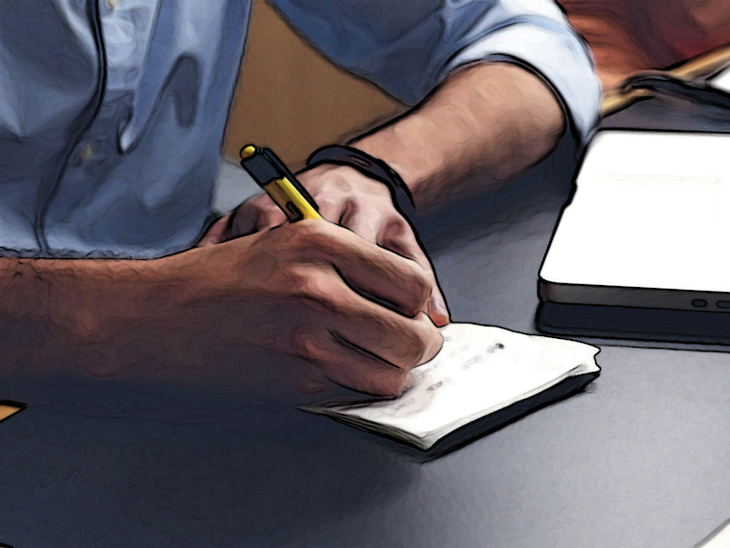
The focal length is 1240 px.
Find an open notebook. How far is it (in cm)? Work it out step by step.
Position in the image: (474, 384)
Edge pixels: (300, 407), (598, 350)
Apparent span = √((598 − 300)² + (407 − 350)²) = 303 px
Physical span ≈ 14.7 cm
Distance = focal length × physical span ÷ apparent span = 1240 × 14.7 ÷ 303 = 60.2 cm
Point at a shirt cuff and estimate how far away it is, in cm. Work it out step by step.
Position in the image: (547, 64)
Edge pixels: (487, 35), (599, 98)
Apparent span = √((599 − 487)² + (98 − 35)²) = 129 px
Physical span ≈ 9.7 cm
Distance = focal length × physical span ÷ apparent span = 1240 × 9.7 ÷ 129 = 93.2 cm
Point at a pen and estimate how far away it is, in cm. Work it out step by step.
Position in the image: (278, 183)
Edge pixels: (244, 146), (312, 218)
Apparent span = √((312 − 244)² + (218 − 146)²) = 99 px
Physical span ≈ 4.8 cm
Distance = focal length × physical span ÷ apparent span = 1240 × 4.8 ÷ 99 = 60.1 cm
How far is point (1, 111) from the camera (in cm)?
74.9
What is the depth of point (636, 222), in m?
0.72
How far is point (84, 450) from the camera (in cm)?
57.7
